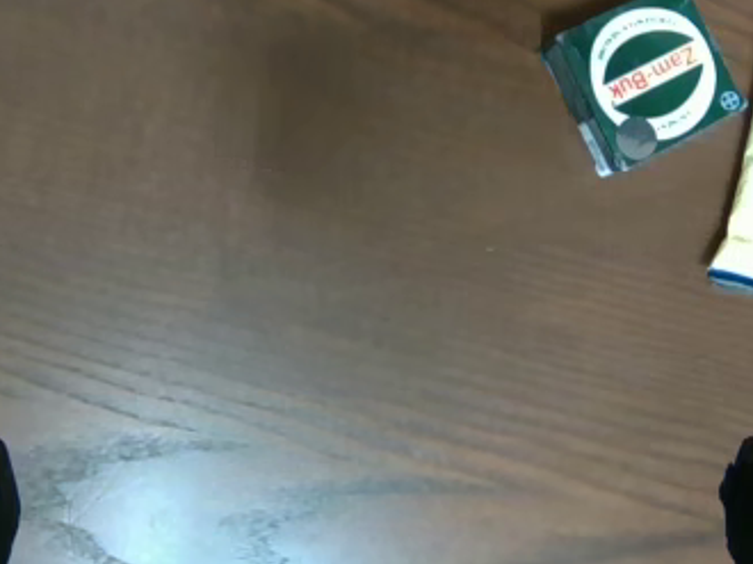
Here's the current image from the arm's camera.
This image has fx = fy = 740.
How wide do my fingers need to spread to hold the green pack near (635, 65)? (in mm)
roughly 65 millimeters

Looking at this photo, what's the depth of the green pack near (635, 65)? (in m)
Around 0.304 meters.

